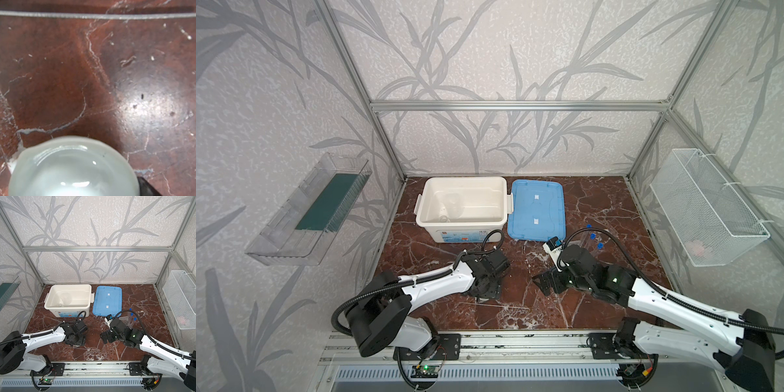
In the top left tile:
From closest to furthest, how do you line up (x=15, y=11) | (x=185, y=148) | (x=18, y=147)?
(x=15, y=11), (x=18, y=147), (x=185, y=148)

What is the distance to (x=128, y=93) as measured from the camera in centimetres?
10.2

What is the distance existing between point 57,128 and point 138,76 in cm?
5.3

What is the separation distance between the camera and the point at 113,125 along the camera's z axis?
10.7cm

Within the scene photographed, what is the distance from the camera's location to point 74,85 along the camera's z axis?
95mm

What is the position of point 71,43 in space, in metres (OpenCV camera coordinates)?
(-0.014, -0.026, 0.087)

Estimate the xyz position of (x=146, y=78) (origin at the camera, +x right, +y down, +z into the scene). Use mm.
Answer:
(24, -10, 101)

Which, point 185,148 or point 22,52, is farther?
point 185,148

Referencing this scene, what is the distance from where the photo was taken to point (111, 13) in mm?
87

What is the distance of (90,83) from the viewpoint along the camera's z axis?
0.316ft

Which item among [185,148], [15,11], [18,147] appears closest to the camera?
[15,11]

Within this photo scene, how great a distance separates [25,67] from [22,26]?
0.020 meters

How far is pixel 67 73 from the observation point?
0.092 meters

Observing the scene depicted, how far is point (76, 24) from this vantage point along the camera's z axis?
0.279 feet

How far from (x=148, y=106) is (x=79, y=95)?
0.039m

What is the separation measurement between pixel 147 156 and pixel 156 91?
1.53 inches

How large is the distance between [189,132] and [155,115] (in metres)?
0.023

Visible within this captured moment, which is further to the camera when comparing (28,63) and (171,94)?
(171,94)

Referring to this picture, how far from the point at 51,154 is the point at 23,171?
0.052 feet

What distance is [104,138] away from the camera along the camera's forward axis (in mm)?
109

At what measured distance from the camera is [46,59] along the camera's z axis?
8.7 centimetres

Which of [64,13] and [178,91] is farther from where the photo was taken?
[178,91]

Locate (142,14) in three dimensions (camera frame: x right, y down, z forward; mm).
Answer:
(21, -38, 90)
